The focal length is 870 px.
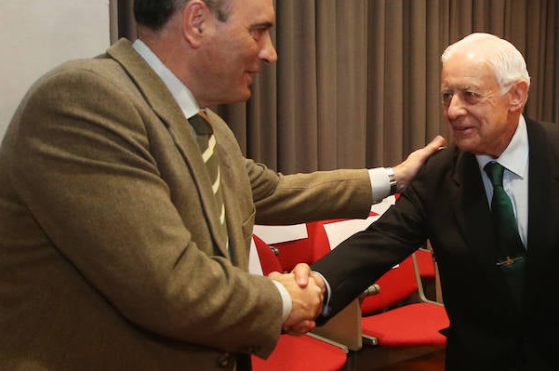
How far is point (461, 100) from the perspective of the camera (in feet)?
6.26

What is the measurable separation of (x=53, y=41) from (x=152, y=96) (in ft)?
1.83

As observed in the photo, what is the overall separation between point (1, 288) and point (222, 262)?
36 centimetres

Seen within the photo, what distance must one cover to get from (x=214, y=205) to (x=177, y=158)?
0.13 m

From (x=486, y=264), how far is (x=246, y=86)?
0.65m

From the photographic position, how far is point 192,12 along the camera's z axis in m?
1.64

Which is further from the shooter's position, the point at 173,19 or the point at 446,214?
the point at 446,214

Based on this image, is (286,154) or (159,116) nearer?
(159,116)

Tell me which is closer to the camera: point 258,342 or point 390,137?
point 258,342

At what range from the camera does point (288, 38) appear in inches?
188

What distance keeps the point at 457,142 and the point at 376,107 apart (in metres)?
3.30

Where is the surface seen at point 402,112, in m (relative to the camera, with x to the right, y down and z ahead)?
(0.76, -0.45, 5.38)

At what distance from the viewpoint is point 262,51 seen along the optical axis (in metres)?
1.73

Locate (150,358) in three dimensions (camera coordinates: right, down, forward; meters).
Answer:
(-0.22, 0.29, 1.51)

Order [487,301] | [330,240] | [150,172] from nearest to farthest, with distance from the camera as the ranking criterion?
[150,172], [487,301], [330,240]

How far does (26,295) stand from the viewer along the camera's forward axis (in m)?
1.48

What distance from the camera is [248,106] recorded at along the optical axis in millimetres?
4708

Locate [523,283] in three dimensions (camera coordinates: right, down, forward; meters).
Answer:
(0.54, 0.22, 1.89)

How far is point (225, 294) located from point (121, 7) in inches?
119

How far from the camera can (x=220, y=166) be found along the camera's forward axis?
5.86 ft

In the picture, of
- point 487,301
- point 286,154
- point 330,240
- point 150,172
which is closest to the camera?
point 150,172

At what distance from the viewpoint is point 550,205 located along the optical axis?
190cm

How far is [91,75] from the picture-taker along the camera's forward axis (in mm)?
1458
